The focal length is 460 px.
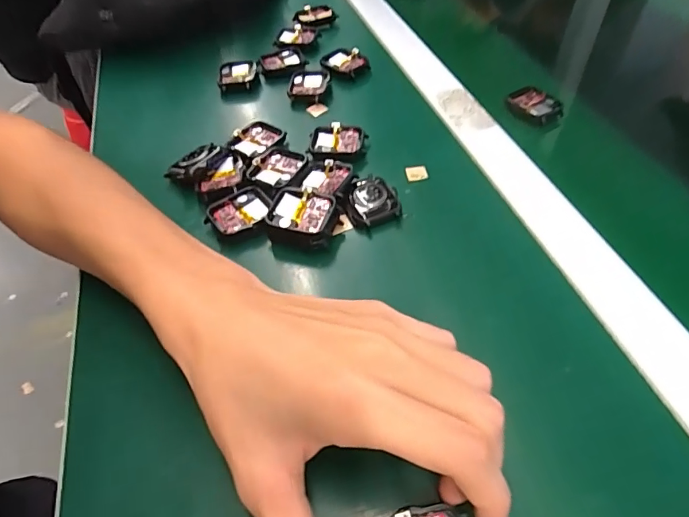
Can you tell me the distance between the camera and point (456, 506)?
0.200m

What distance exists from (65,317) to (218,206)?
3.643 ft

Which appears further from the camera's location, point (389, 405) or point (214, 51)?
point (214, 51)

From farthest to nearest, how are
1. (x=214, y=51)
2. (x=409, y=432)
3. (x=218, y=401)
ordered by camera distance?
(x=214, y=51), (x=218, y=401), (x=409, y=432)

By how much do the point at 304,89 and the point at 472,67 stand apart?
1226mm

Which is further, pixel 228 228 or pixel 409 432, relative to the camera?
pixel 228 228

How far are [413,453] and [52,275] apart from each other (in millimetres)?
1382

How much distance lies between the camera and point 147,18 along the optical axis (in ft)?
1.592

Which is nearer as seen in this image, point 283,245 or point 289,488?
point 289,488

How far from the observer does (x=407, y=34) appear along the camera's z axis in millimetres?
580

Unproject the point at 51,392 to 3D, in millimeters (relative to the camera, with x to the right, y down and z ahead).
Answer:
(-696, 318, 1120)

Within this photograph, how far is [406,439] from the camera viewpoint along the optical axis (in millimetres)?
168

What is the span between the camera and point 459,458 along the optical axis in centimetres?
16.2

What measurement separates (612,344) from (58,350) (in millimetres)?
1277

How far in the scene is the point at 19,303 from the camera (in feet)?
4.100

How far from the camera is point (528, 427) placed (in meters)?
0.230

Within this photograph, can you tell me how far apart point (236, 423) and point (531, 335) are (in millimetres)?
172

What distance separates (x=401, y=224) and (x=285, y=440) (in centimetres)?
18.0

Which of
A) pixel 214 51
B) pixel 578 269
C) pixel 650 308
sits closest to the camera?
pixel 650 308

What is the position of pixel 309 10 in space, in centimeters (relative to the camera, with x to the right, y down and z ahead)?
(-4.0, -29.0, 53.3)

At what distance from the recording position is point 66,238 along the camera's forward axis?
0.271 metres

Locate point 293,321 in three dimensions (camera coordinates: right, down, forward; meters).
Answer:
(-0.022, 0.028, 0.204)

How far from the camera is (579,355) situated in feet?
0.823
